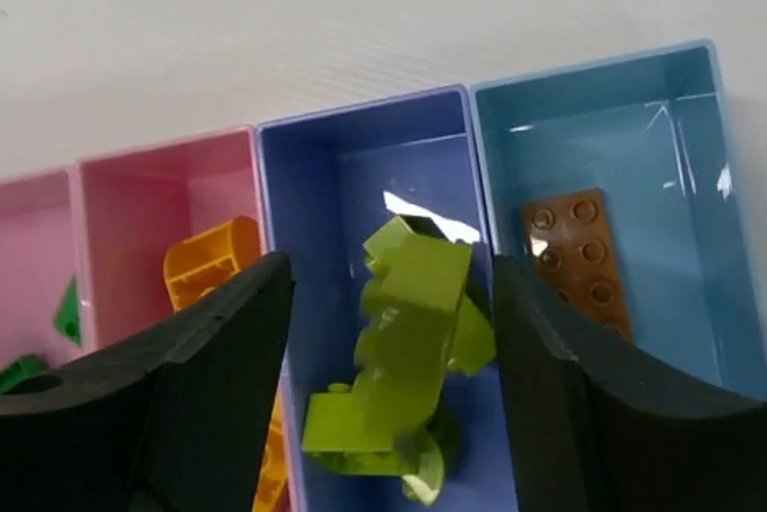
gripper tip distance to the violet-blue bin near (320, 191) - 117 millimetres
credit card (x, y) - no credit card in this image
